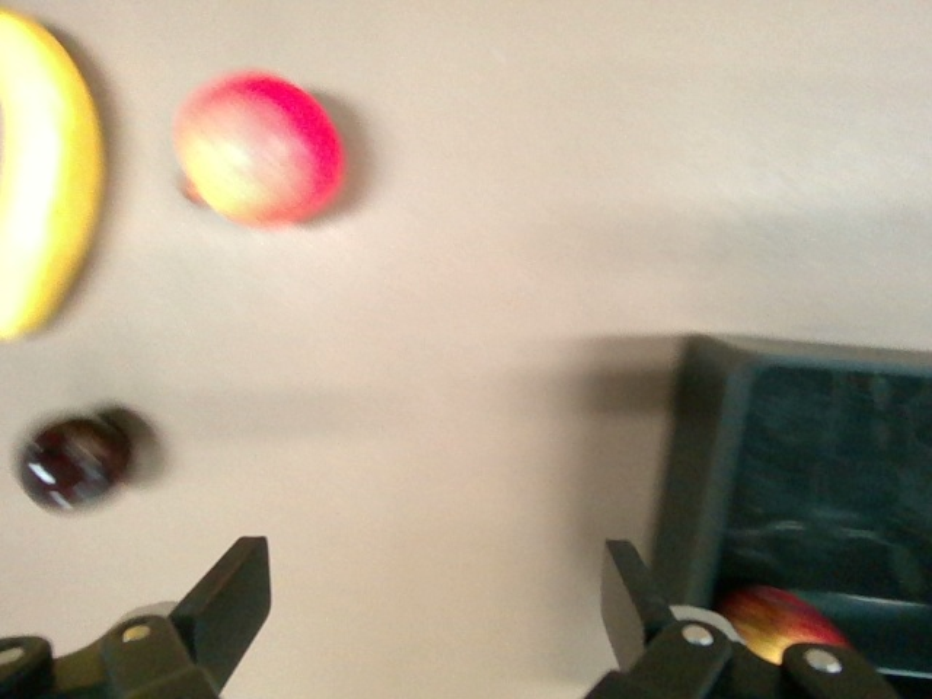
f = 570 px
How far does the hand need to go straight ahead to be even with the fruits at pixel (781, 622)? Tell me briefly. It's 0.150 metres.
How much higher or lower than the tool line is the fruits at pixel (781, 622), as seen by the wrist camera? Tell me briefly. You need 0.105 metres down.
By how much, and which way, is the fruits at pixel (781, 622) off to the side of the gripper? Tell me briefly. 0.189 metres right or so.
